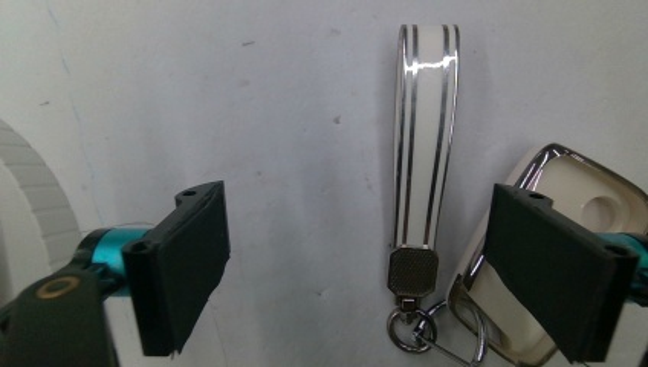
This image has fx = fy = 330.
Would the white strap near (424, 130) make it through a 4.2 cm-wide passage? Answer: yes
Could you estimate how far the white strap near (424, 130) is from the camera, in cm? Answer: 10.2 cm
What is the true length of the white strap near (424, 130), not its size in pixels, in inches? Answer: 2.7 in
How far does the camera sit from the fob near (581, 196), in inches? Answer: 4.1 in
